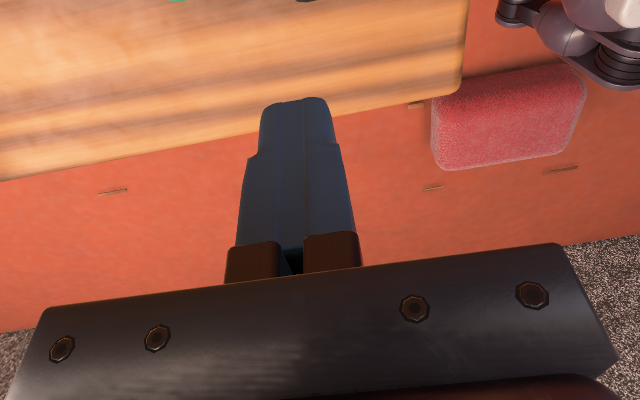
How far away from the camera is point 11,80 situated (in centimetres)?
33.0

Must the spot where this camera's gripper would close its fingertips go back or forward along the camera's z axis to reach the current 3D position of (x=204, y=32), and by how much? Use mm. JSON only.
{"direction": "forward", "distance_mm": 181}

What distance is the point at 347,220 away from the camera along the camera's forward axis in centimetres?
8.4

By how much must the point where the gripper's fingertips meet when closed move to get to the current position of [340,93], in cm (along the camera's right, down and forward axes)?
(2.4, -8.1, 23.4)

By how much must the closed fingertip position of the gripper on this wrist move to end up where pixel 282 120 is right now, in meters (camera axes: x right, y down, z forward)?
(-0.006, -0.004, -0.020)

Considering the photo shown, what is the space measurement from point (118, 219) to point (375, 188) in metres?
1.122

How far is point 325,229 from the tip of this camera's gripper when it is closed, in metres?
0.054

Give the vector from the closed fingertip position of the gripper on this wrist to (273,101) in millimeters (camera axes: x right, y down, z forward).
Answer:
(-39, -74, 235)

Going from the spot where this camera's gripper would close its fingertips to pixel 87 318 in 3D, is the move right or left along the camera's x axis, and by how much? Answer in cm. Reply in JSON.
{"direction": "left", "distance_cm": 3.8}

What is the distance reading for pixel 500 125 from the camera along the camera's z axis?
47.76 inches

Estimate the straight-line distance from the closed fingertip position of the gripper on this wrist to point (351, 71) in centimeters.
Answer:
24.0

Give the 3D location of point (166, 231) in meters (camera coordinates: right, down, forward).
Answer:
(-0.704, 0.144, 1.797)

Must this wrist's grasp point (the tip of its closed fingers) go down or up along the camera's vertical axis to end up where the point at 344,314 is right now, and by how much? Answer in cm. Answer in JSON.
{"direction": "down", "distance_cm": 3.6}

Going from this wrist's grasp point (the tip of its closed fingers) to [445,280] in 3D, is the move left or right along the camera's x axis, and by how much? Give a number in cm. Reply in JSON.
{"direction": "right", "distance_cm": 2.5}

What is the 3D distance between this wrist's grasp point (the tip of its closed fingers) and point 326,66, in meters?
0.233

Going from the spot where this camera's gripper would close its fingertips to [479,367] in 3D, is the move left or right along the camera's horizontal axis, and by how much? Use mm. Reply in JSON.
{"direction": "right", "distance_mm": 27}

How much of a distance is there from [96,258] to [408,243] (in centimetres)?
155.9

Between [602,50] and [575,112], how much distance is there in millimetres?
596

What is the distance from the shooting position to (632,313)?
6.181 feet

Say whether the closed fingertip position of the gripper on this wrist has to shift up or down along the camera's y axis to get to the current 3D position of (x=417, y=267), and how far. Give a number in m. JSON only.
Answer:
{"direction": "down", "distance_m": 0.029}
